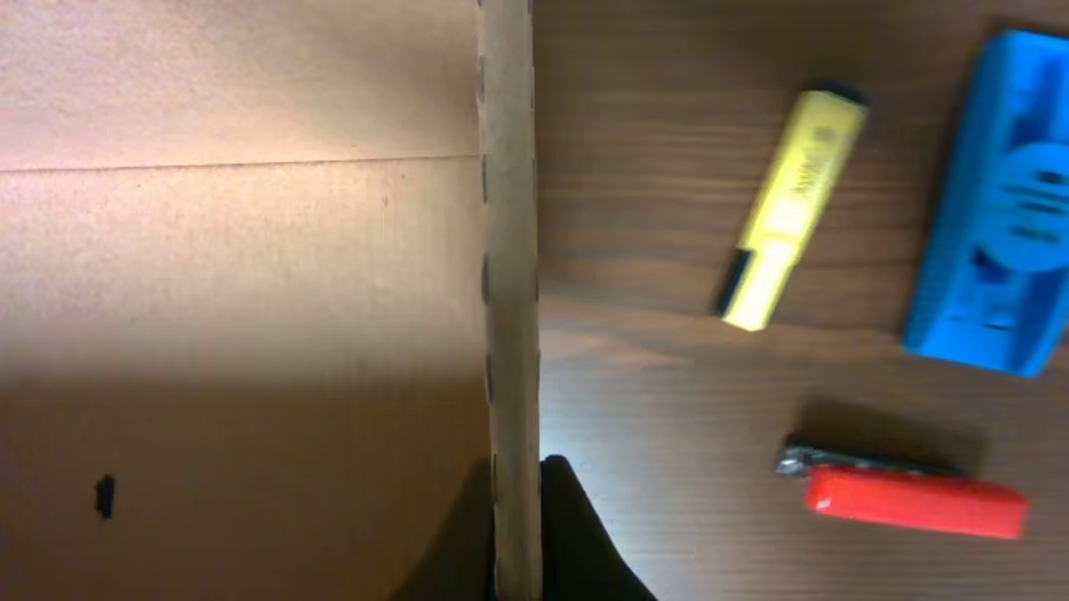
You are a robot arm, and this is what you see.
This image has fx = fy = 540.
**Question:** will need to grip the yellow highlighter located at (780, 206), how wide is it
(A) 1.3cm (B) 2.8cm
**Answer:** (B)

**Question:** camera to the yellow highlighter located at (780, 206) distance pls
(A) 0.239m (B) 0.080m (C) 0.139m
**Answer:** (A)

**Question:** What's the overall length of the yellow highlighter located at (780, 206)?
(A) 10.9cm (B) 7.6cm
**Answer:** (A)

